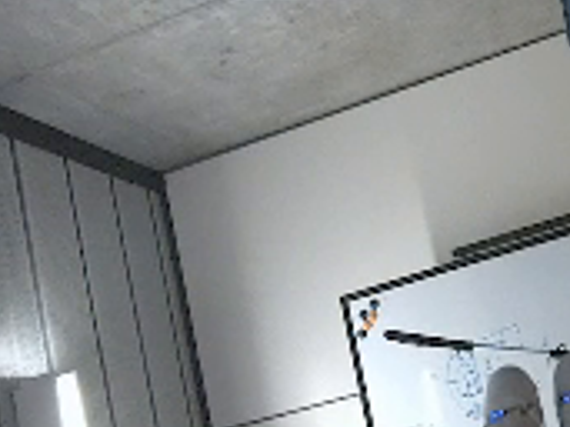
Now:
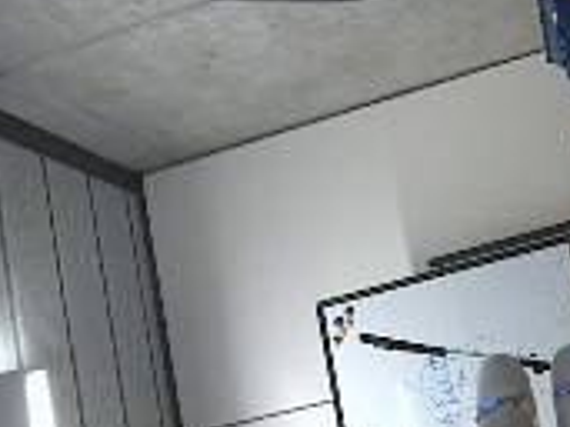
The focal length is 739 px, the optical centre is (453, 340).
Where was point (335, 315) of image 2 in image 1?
[359, 308]
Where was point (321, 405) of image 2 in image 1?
[349, 398]
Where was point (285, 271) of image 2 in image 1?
[308, 266]
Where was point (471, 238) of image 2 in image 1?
[495, 226]
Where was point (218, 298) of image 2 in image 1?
[242, 294]
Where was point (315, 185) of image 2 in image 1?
[335, 177]
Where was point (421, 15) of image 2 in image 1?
[439, 1]
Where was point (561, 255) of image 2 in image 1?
out of view
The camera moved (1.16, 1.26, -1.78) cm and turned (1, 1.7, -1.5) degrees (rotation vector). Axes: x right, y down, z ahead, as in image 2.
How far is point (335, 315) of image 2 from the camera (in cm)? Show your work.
Match in image 1: (359, 308)
Lens distortion: small
With the camera's turn undone = (359, 308) rotated by (-1, -1.7, 1.5) degrees = (337, 318)
Disparity in y = 318 − 315 = 3 px, too small to triangulate
Estimated depth ≈ 209.8 cm
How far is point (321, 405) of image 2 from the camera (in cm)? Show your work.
Match in image 1: (349, 398)
Lens distortion: small
With the camera's turn undone = (349, 398) rotated by (-1, -1.7, 1.5) degrees = (325, 408)
Disparity in x = 325 − 321 = 4 px, too small to triangulate
Estimated depth ≈ 230.0 cm
